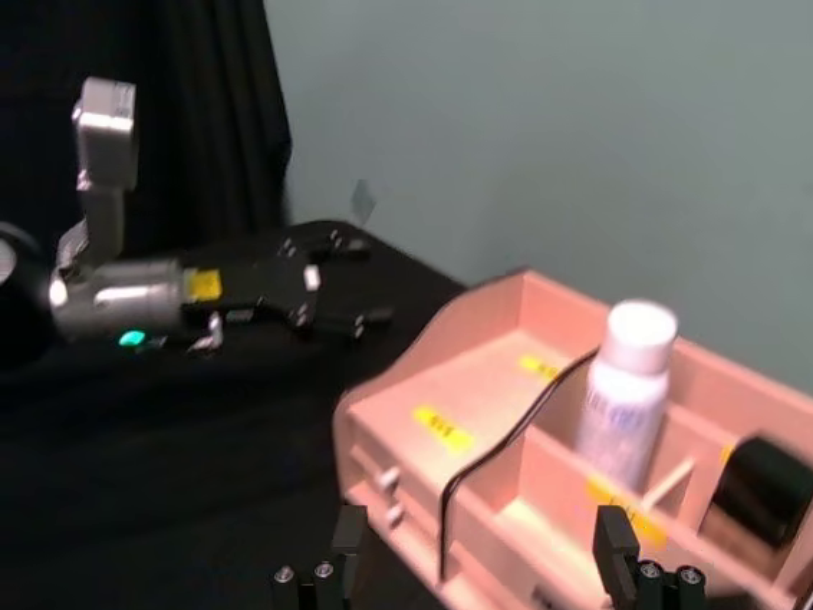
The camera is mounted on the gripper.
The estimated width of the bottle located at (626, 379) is 1.6 inches.
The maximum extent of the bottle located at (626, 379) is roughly 4.0 inches.
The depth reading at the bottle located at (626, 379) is 11.4 inches.
